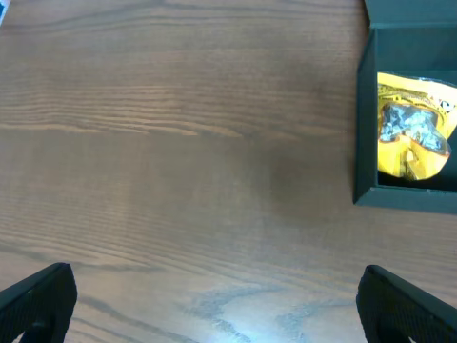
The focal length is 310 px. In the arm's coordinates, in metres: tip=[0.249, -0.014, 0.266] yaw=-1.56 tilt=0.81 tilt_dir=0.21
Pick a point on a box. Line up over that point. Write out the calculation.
Box: at (366, 134)
Spot straight below the gripper: (263, 279)
Error right in the image ~ 0.120 m
Error up in the image ~ 0.149 m
Image right, in the arm's axes = (cos(yaw), sin(yaw)) = (cos(-1.56), sin(-1.56)) = (0.011, -1.000)
Image up, in the arm's axes = (-sin(yaw), cos(yaw)) = (1.000, 0.011)
Move = error right * image right + error up * image up = 0.120 * (0.011, -1.000) + 0.149 * (1.000, 0.011) = (0.150, -0.118) m
Target = tip + move = (0.249, -0.014) + (0.150, -0.118) = (0.399, -0.132) m
Length of the move = sqrt(0.150**2 + (-0.118)**2) = 0.191 m
Lined up already (within 0.02 m)? 0.191 >= 0.02, so no
